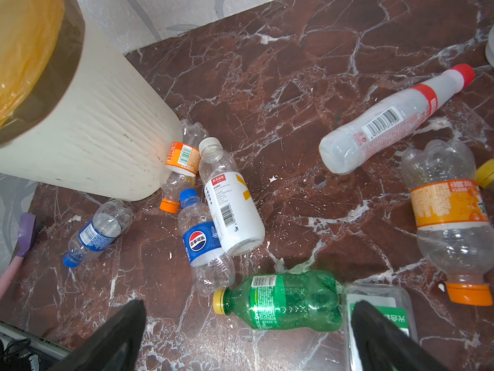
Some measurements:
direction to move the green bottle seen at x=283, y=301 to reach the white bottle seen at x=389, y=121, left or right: right
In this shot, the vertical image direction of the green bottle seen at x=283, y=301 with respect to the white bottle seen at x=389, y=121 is down.
